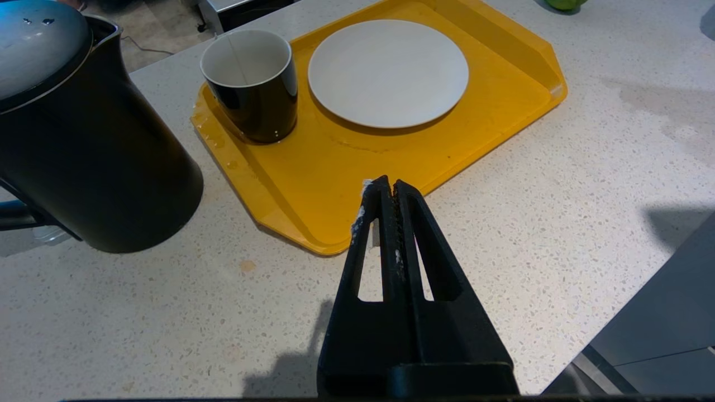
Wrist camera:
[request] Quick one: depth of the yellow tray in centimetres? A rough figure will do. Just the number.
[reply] 42
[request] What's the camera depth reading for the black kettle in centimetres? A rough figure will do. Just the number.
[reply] 30
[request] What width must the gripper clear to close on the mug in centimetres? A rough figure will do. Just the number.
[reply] 9
